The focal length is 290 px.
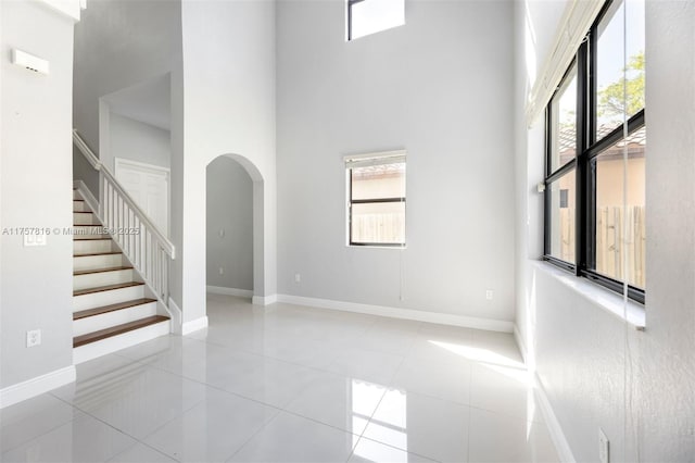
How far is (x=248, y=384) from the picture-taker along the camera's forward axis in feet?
7.41

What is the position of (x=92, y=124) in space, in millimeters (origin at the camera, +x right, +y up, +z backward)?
(-3766, 1582, -4270)

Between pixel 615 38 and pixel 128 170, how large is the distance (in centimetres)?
645

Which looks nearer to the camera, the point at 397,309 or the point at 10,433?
the point at 10,433

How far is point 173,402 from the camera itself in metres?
2.01

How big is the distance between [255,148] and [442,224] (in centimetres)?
293

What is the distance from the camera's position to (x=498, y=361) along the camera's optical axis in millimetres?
2672

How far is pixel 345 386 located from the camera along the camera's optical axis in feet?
7.37

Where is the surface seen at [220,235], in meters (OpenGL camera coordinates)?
(-2.36, -0.07, -5.38)

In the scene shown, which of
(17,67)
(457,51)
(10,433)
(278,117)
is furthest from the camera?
(278,117)

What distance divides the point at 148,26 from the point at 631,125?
490 centimetres

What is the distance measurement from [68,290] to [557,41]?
3730 millimetres

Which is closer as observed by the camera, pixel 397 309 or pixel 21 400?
pixel 21 400

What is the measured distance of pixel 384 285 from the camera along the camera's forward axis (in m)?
4.04

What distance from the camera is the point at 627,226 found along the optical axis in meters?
1.01

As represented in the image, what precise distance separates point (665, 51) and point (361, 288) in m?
3.72

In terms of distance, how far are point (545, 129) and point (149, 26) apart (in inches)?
183

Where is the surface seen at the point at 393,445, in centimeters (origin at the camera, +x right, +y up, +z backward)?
(26, -121, -164)

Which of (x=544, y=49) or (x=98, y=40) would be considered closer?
(x=544, y=49)

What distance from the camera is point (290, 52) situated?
15.2 feet

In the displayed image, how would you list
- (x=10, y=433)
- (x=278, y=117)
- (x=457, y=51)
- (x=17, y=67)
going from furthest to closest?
(x=278, y=117) > (x=457, y=51) > (x=17, y=67) > (x=10, y=433)

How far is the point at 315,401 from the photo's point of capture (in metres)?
2.04

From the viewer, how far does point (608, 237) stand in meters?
1.36
